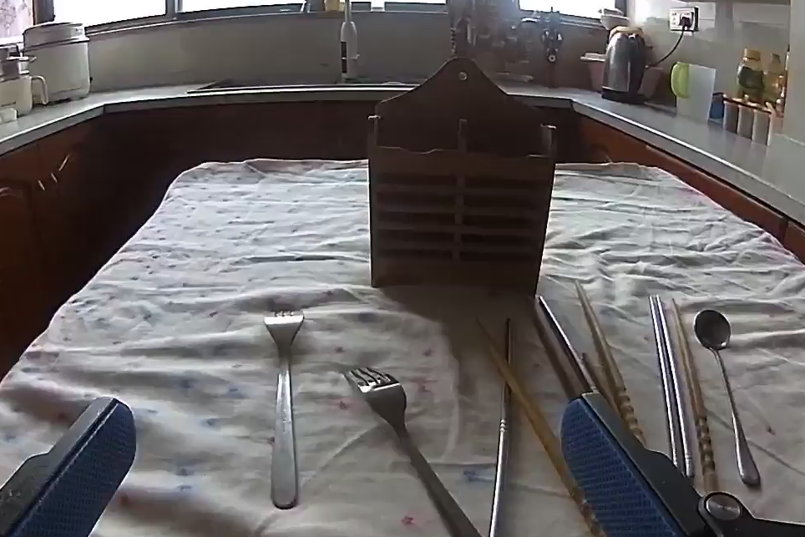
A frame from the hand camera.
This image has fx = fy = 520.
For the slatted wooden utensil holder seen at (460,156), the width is 0.14m.
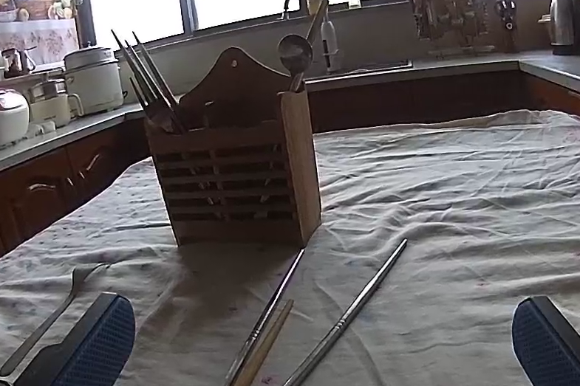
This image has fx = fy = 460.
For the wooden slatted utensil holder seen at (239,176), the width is 0.16m.
